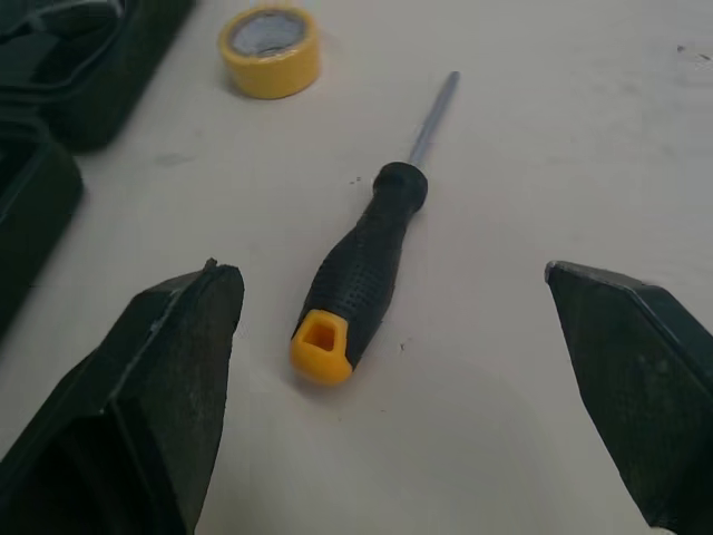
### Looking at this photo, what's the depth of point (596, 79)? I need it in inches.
9.1

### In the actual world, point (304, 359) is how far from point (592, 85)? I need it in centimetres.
21.0

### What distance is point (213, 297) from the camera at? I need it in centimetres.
8.1

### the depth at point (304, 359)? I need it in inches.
5.3

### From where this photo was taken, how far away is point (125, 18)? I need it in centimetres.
21.7

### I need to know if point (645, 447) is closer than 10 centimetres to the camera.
yes

